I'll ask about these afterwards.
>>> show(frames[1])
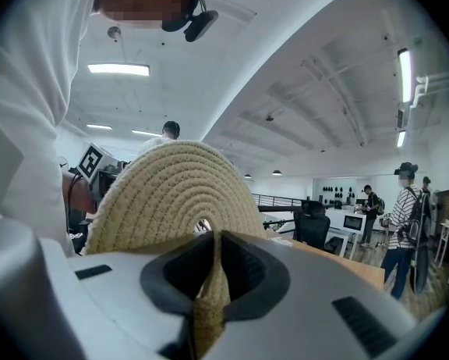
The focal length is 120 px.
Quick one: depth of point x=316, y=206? Maybe 1.12 m.
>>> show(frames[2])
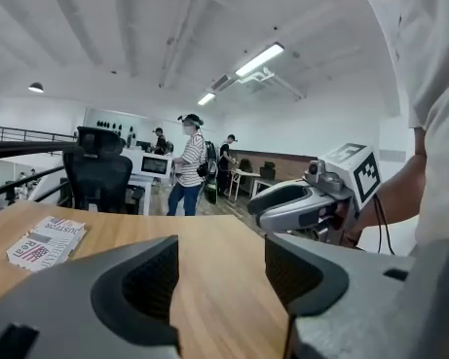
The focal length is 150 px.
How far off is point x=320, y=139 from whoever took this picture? The depth is 2.50 m.
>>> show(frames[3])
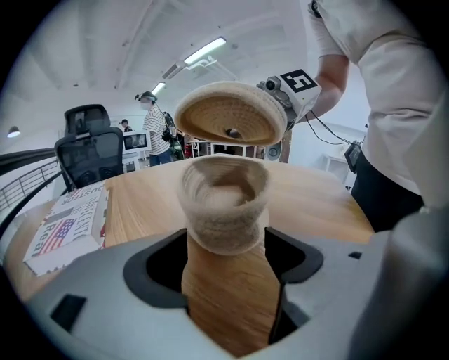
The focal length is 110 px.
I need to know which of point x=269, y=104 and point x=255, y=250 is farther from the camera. Point x=255, y=250 is deeper.
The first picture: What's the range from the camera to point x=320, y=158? About 5.06 m from the camera.
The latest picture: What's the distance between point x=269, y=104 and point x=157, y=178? Looks like 0.39 m.
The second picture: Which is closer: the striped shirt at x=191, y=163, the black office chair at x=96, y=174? Closer: the black office chair
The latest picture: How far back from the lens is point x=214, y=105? The camera is 0.09 m from point x=214, y=105.
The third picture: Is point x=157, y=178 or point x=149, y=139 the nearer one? Point x=157, y=178 is in front.
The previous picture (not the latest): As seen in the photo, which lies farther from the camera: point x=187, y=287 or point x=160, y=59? The more distant is point x=160, y=59.
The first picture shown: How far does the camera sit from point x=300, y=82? I'd say 1.84 m.
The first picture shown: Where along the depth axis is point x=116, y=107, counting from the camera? Around 2.96 m.
